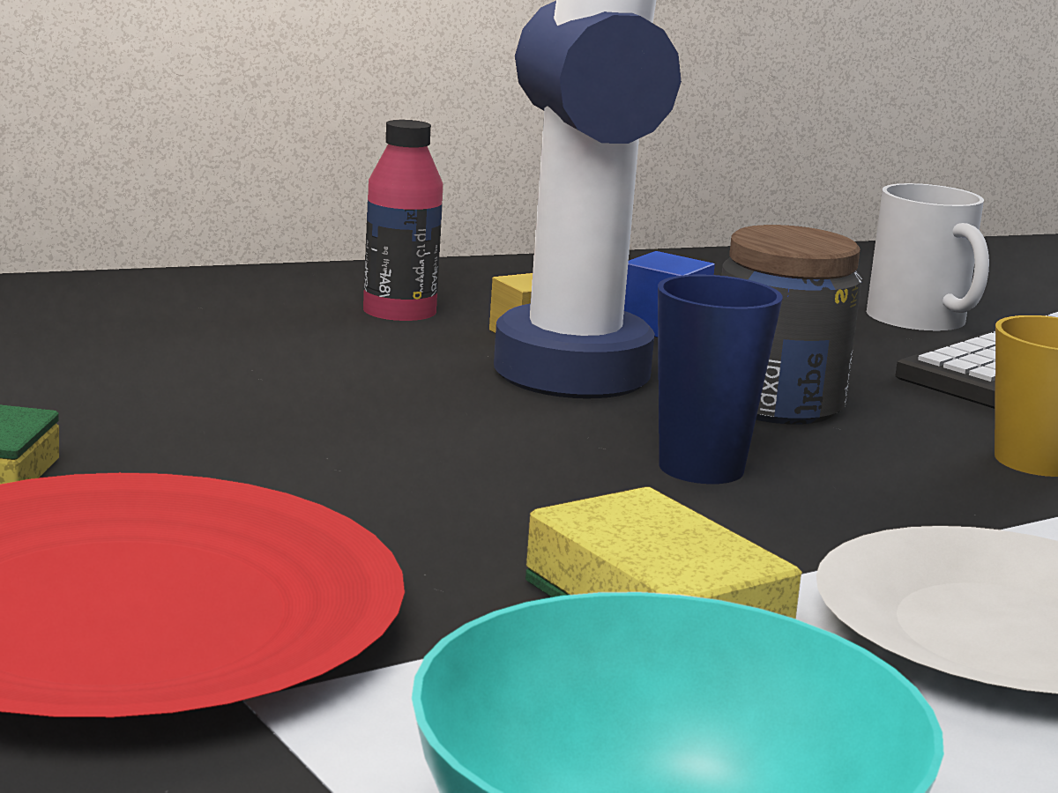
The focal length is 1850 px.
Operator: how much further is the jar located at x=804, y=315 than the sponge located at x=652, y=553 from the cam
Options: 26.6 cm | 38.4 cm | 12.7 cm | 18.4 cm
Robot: 26.6 cm
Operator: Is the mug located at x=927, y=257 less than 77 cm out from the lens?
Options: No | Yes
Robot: No
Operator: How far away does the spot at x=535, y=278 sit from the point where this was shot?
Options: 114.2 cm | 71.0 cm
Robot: 114.2 cm
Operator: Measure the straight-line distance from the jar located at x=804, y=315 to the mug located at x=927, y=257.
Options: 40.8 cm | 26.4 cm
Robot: 26.4 cm
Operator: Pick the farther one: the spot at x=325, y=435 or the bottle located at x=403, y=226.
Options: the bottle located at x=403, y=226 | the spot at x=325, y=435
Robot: the bottle located at x=403, y=226
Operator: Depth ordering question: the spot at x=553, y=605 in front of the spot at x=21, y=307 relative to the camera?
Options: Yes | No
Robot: Yes
